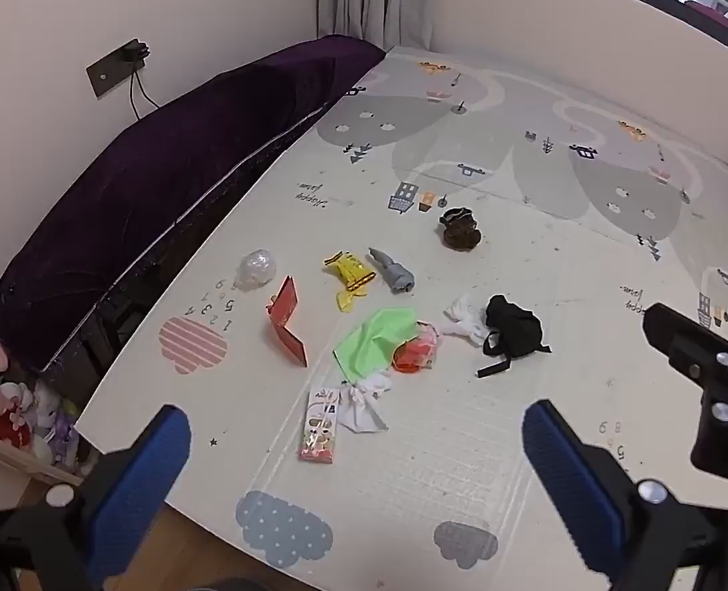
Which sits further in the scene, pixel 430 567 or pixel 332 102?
pixel 332 102

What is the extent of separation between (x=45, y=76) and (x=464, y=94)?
4.103 ft

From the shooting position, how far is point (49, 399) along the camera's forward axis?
741 millimetres

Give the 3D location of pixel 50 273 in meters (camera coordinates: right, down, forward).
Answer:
(-0.652, -0.046, 0.675)

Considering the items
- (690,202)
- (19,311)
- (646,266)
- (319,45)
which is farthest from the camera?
(319,45)

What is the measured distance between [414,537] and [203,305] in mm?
585

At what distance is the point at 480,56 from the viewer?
1456 mm

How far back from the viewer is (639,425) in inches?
24.84

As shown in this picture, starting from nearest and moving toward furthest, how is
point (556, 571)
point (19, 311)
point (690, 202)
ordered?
point (556, 571)
point (19, 311)
point (690, 202)

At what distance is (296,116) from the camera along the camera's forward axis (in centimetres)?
112.5

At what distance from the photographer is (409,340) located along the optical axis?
694 millimetres

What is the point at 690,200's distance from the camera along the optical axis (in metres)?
1.002

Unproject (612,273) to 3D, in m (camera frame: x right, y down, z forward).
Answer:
(0.571, -0.049, 0.822)

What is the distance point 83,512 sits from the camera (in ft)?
0.206

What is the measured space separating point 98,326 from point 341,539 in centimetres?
64.8

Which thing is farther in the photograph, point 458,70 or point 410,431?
point 458,70

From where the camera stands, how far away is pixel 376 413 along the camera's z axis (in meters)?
0.668

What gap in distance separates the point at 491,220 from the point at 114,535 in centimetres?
93.3

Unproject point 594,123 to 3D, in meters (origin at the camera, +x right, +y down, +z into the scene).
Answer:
(0.822, -0.608, 1.205)

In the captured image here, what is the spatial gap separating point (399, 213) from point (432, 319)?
10.87 inches

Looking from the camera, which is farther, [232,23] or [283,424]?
[232,23]

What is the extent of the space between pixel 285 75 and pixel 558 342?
39.94 inches

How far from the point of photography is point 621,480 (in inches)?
2.93
